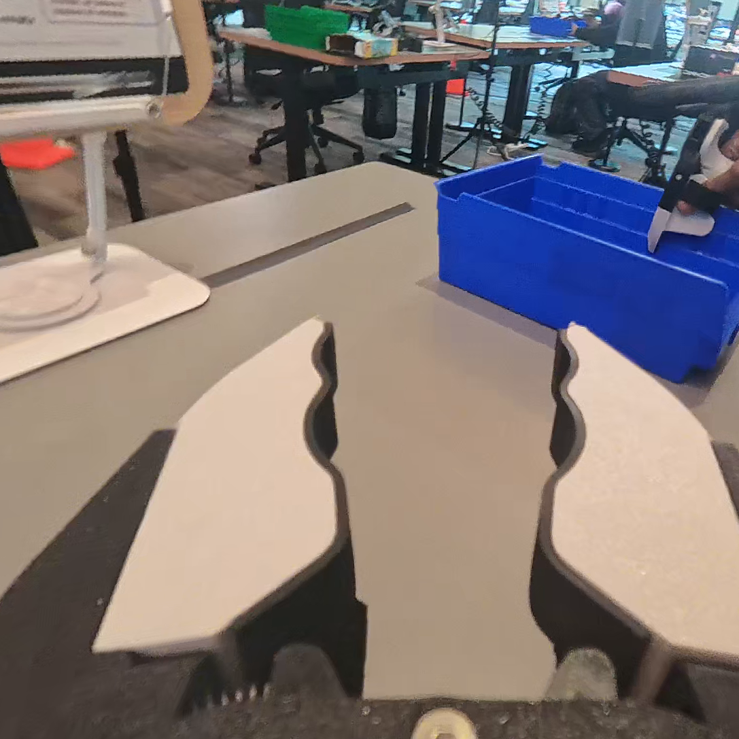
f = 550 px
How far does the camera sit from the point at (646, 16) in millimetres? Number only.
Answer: 3289
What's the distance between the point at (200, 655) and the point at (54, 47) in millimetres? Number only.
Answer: 451
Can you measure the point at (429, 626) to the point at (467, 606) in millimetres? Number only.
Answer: 23
